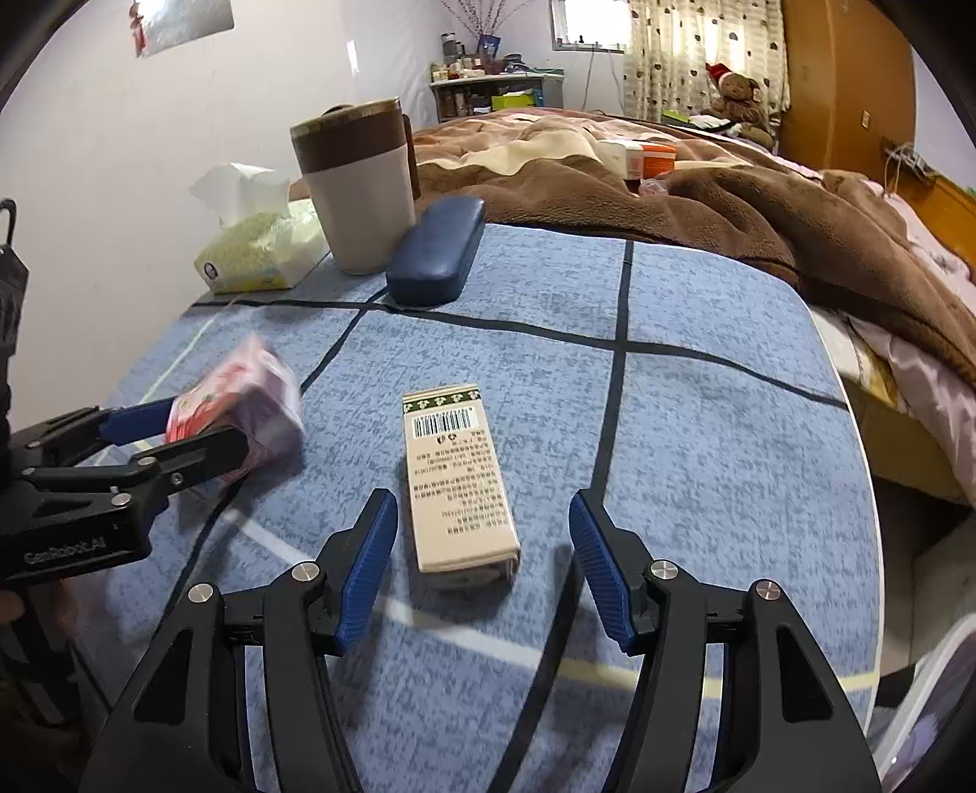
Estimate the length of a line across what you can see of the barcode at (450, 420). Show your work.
Actual span ≈ 2.2 cm
Opposite edges: (414, 426), (476, 416)
Apparent span = √((476 - 414)² + (426 - 416)²) = 63 px
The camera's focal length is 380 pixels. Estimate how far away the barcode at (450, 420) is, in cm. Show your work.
Distance = focal length × actual span / apparent span = 380 × 2.2 / 63 = 13.3 cm
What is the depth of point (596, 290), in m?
0.220
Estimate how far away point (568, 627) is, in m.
0.106
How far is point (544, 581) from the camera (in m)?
0.117
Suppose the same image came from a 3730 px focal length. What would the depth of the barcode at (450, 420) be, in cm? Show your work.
Distance = focal length × actual span / apparent span = 3730 × 2.2 / 63 = 130.3 cm
